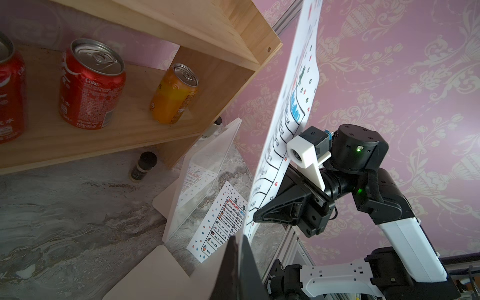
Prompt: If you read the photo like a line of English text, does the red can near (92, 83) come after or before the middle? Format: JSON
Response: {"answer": "before"}

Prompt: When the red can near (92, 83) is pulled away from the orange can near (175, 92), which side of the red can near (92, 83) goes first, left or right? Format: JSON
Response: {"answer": "left"}

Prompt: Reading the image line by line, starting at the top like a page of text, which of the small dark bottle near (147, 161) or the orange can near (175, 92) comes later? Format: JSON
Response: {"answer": "the small dark bottle"}

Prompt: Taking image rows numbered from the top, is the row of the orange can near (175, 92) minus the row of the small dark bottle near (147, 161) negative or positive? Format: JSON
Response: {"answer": "negative"}

